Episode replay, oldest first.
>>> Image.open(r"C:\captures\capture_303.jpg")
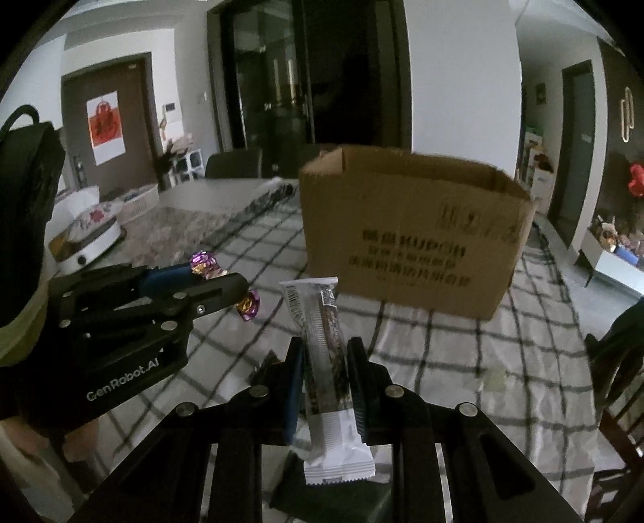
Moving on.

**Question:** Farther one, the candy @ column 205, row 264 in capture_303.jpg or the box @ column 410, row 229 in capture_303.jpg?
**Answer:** The box is deeper.

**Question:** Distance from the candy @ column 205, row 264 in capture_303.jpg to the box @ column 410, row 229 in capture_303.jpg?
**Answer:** About 17.5 cm.

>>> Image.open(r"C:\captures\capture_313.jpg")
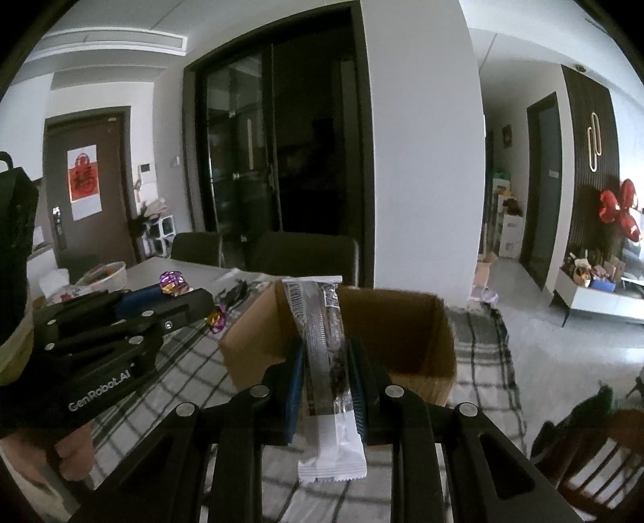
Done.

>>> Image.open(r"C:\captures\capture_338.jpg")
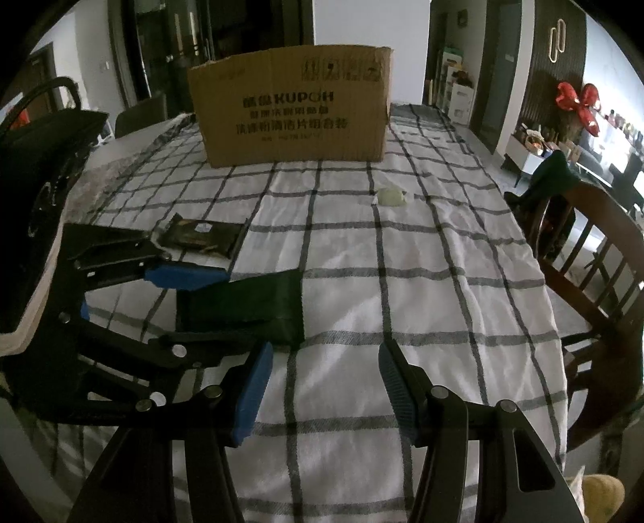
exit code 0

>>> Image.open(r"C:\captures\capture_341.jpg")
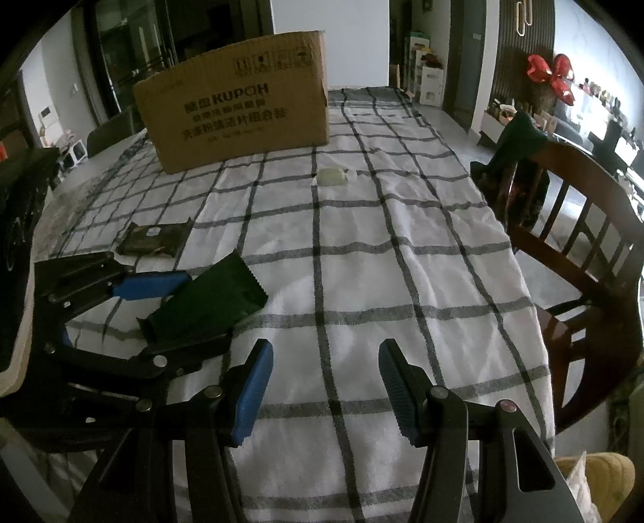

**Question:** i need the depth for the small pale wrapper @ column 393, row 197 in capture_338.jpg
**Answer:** I'd say 23.4 cm.

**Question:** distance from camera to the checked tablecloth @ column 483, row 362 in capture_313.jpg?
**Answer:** About 36.1 cm from the camera.

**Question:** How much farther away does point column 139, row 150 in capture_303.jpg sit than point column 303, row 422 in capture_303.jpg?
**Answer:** Around 144.4 cm deeper.

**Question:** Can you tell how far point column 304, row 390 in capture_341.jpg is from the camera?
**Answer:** The depth is 12.2 cm.

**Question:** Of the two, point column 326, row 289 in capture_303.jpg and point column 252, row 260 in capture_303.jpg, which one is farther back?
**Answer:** Probably point column 252, row 260 in capture_303.jpg.

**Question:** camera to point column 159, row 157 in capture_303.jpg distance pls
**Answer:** 176.2 cm from the camera.

